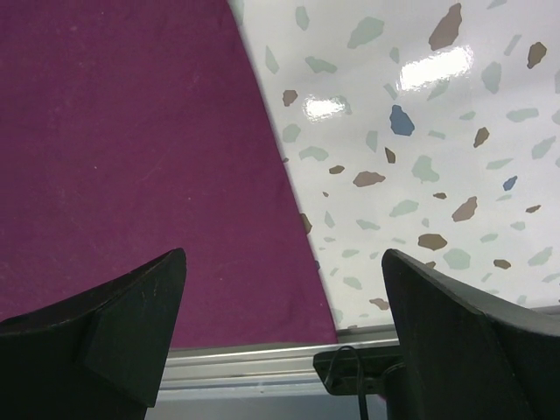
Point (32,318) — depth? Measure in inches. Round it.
3

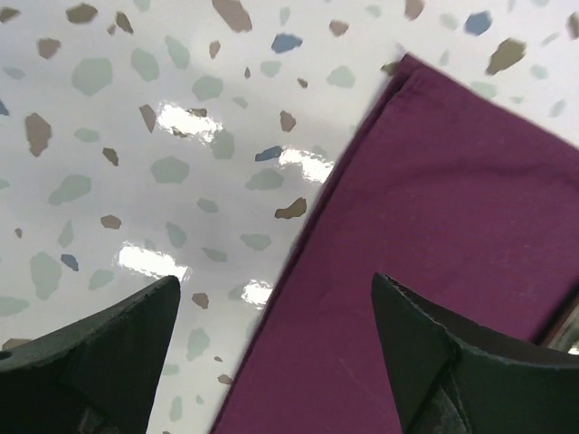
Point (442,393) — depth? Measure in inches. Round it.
3

